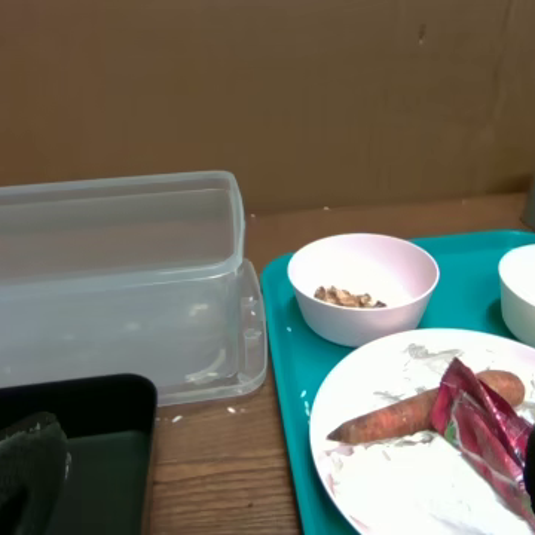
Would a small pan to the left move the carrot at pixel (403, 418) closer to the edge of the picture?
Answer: yes
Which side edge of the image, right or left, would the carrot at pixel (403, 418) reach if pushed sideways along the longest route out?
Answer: left
